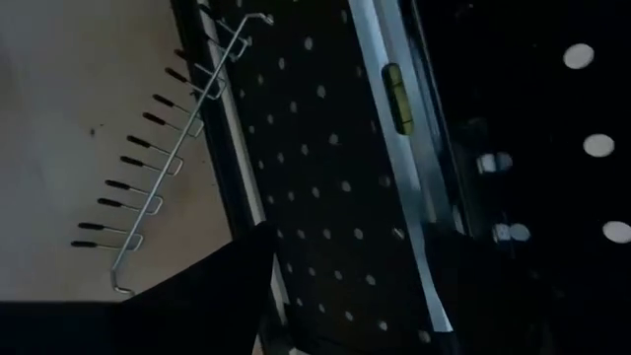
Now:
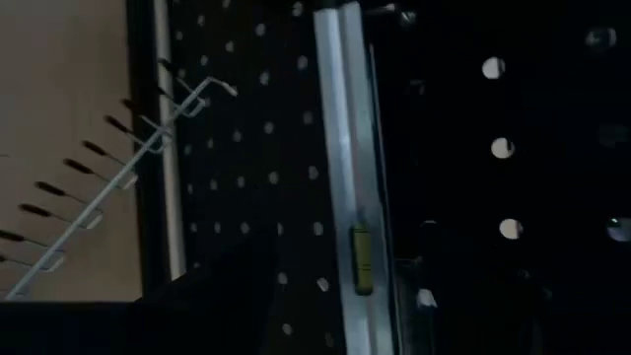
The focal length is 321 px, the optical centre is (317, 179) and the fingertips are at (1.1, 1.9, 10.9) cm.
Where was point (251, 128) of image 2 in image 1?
[293, 52]
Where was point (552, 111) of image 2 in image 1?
out of view
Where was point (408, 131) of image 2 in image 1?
out of view
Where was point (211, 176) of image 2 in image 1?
[267, 112]
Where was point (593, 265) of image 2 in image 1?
out of view
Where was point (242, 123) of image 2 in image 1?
[283, 51]
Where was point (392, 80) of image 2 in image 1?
out of view
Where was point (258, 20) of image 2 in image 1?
out of view
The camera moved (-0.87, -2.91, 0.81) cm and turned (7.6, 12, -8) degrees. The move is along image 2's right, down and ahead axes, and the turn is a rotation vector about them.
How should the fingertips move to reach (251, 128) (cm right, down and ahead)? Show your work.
In image 1: (293, 52)
Lens distortion: small
Without the rotation = (293, 52) rotated by (-7.6, -12, 8) degrees = (241, 89)
Parallax in y = 89 − 128 = -39 px
Pixels from centre = 89 − 179 = -90 px
Depth = (focal length × move down − pixels from centre × move ahead) / parallax = (321 × (-2.91) − (-90) × 0.81) / (-39) = (-934.11 − (-72.9)) / (-39) = -861.21 / (-39) = 22.1 cm
Right of the camera = (x − centre x) × depth / focal length = (251 − 317) × 22.1 / 321 = -4.5 cm
Down from the camera = (y − centre y) × depth / focal length = (128 − 179) × 22.1 / 321 = -3.5 cm
Offset = (right, down, depth) − fingertips = (-4.5, -3.5, 22.1) − (1.1, 1.9, 10.9) = (-5.6, -5.4, 11.2) cm
Is that point where the fingertips would close? no
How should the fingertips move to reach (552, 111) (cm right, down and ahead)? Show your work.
In image 1: out of view, so can't triangulate
Depth by eye ≈ 11.7 cm
Right of the camera = (x − centre x) × depth / focal length = (552 − 317) × 11.7 / 321 = 8.6 cm
Down from the camera = (y − centre y) × depth / focal length = (111 − 179) × 11.7 / 321 = -2.5 cm
Offset = (right, down, depth) − fingertips = (8.6, -2.5, 11.7) − (1.1, 1.9, 10.9) = (7.5, -4.4, 0.8) cm
Is that point where the fingertips would close? no
